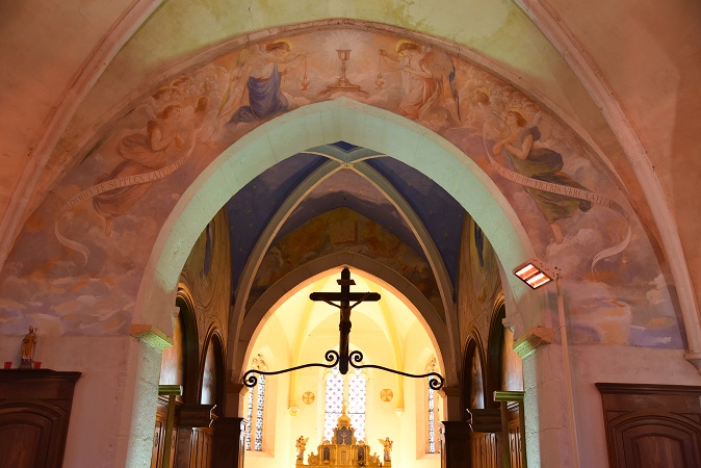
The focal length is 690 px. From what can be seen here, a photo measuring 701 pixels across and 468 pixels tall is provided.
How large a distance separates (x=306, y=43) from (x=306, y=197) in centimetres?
542

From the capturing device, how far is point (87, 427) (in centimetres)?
570

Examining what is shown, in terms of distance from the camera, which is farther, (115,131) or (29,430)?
(115,131)

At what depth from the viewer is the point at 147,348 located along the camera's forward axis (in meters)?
6.24

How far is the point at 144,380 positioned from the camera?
615 centimetres

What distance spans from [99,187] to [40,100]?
93cm

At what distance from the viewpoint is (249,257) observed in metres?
12.3

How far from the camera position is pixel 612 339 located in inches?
234

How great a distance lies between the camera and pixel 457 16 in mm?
6781

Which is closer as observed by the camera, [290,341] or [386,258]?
[386,258]

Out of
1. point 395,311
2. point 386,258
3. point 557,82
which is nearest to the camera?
point 557,82

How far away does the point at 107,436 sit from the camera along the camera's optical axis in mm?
5680

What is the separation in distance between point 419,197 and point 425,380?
8.26m

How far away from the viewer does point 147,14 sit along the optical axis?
6230mm

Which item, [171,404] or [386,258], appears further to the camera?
[386,258]

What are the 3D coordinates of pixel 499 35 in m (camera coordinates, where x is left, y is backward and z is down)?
(-1.46, -6.80, -1.94)

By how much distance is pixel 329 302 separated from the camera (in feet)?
28.6

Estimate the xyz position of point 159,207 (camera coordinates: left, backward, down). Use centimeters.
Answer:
(181, -657, -25)

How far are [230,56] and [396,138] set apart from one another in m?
1.91

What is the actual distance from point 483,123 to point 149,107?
132 inches

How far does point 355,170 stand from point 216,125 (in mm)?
4499

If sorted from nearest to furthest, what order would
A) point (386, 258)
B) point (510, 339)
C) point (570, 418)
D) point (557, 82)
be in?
point (570, 418)
point (557, 82)
point (510, 339)
point (386, 258)

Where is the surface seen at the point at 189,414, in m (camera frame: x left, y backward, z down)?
(2.21, -9.54, 2.48)
